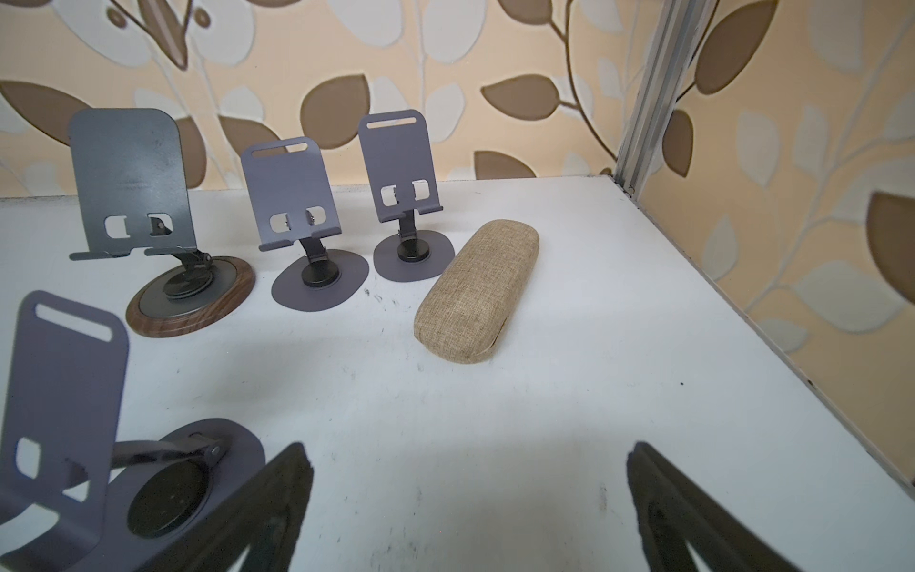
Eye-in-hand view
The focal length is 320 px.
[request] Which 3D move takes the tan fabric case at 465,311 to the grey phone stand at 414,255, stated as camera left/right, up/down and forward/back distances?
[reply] left 51 mm; up 44 mm; forward 96 mm
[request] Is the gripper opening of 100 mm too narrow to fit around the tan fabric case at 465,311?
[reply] no
